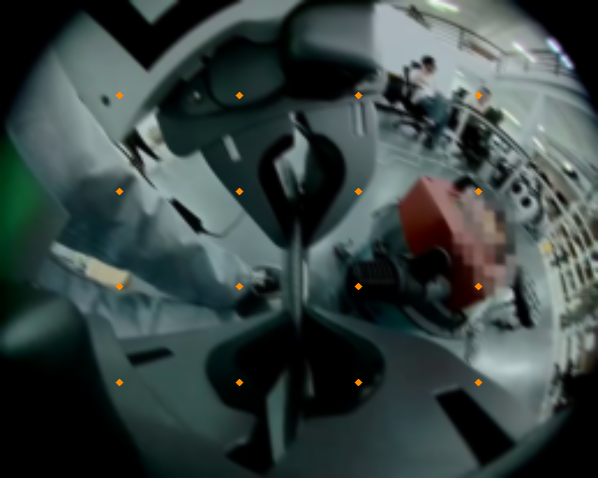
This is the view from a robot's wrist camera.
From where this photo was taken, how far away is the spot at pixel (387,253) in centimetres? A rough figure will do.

about 24 cm

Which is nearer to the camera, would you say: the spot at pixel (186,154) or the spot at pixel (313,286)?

the spot at pixel (186,154)

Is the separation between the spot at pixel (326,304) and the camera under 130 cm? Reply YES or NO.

YES

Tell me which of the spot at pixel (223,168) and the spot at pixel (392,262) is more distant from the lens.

the spot at pixel (392,262)

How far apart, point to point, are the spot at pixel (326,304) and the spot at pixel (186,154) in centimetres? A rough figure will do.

about 58 cm

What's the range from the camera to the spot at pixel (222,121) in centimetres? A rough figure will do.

about 7 cm

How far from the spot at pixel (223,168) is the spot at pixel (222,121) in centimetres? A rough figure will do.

about 3 cm

